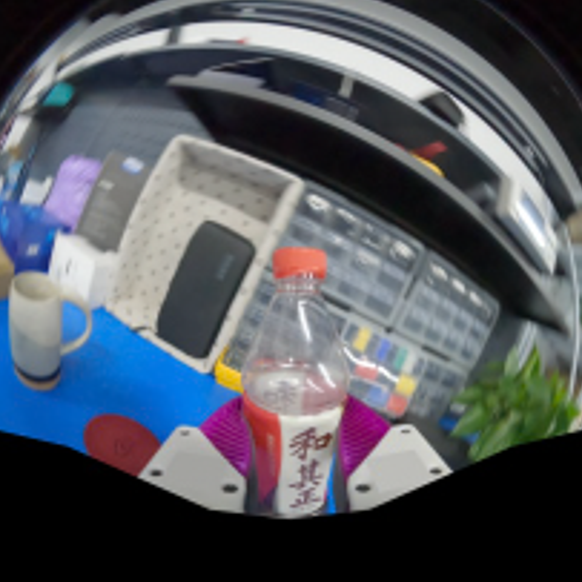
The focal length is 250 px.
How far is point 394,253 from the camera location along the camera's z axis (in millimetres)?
449

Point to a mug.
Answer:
(44, 328)

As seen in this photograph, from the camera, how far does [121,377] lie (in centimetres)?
25.9

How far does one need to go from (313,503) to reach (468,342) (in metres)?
0.538

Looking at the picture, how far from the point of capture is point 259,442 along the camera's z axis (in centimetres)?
10.4

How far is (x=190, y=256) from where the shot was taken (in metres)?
0.362

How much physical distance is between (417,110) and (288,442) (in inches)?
23.47

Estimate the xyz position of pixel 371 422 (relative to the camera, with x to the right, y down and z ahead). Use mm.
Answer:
(37, 60, 99)

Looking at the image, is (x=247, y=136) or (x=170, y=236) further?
(x=247, y=136)

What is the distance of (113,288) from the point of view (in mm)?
373

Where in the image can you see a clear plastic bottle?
(302, 402)

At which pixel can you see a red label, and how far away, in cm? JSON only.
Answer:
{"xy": [265, 434], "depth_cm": 10.0}

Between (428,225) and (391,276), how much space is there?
16.8 cm

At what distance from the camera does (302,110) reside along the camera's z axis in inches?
11.85

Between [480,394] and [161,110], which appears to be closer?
[480,394]

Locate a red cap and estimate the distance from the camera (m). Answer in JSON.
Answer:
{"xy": [305, 265], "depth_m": 0.114}

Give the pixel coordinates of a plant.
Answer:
(520, 408)

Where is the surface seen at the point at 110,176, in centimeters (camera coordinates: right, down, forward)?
(-36.8, -23.4, 36.6)

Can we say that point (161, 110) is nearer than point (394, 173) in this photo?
No

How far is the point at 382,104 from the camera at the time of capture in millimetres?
417

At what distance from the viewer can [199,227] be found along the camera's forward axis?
1.170ft

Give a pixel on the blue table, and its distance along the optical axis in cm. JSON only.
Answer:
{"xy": [113, 388], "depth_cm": 23.0}

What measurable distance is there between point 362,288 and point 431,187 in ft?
0.742
